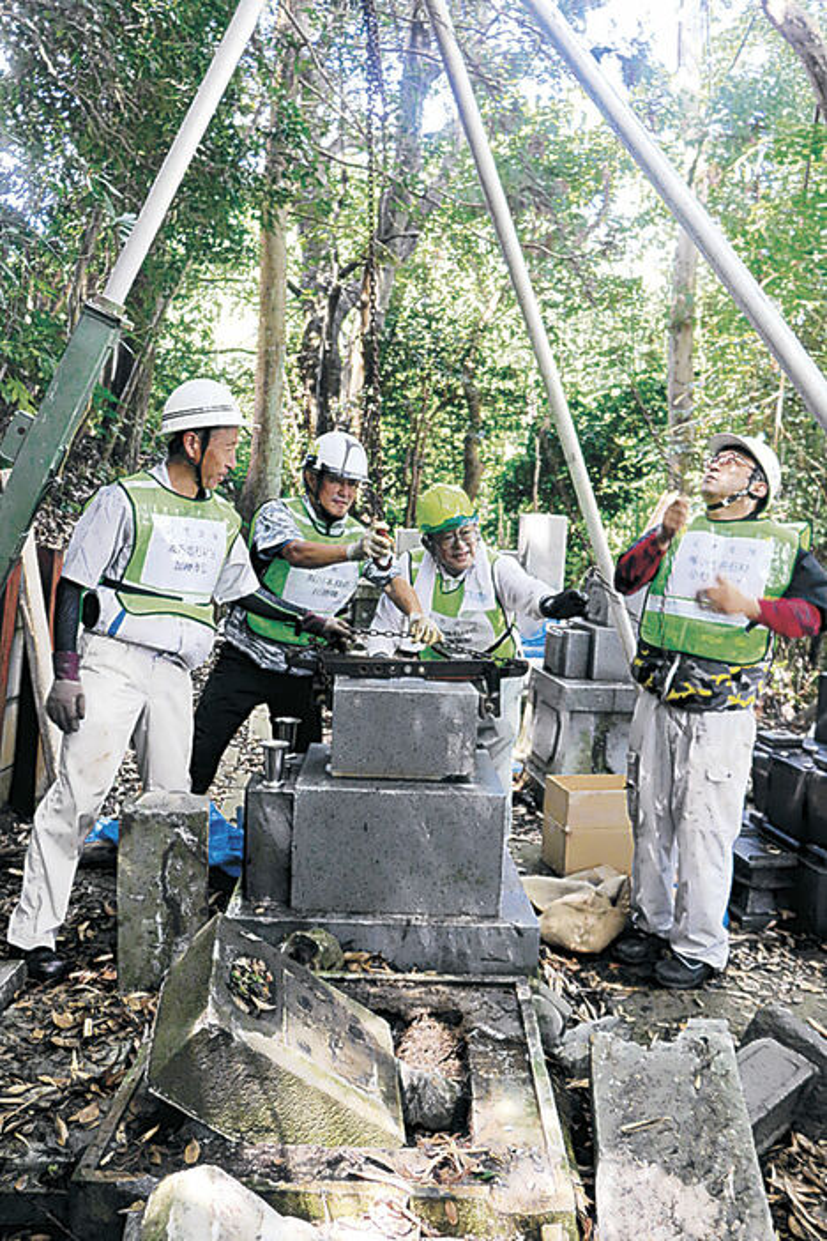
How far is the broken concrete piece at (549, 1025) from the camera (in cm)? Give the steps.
Opposite edges: (540, 991), (555, 1051)
Actual span ≈ 22.6 cm
Span in the image = √((555 − 540)² + (1051 − 991)²) = 62 px
Focal length ≈ 1000 px
Distance = focal length × actual span ÷ span in the image = 1000 × 22.6 ÷ 62 = 364.5 cm
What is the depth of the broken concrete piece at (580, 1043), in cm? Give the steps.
Opposite edges: (617, 1017), (572, 1077)
Actual span ≈ 27.0 cm
Span in the image = √((617 − 572)² + (1077 − 1017)²) = 75 px
Distance = focal length × actual span ÷ span in the image = 1000 × 27.0 ÷ 75 = 360.0 cm
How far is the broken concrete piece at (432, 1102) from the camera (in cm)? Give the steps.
Opposite edges: (432, 1071), (432, 1133)
Actual span ≈ 18.4 cm
Span in the image = 1133 − 1071 = 62 px
Distance = focal length × actual span ÷ span in the image = 1000 × 18.4 ÷ 62 = 296.8 cm
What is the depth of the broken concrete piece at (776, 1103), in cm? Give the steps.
Opposite edges: (764, 1037), (764, 1154)
Actual span ≈ 40.0 cm
Span in the image = 1154 − 1037 = 117 px
Distance = focal length × actual span ÷ span in the image = 1000 × 40.0 ÷ 117 = 341.9 cm
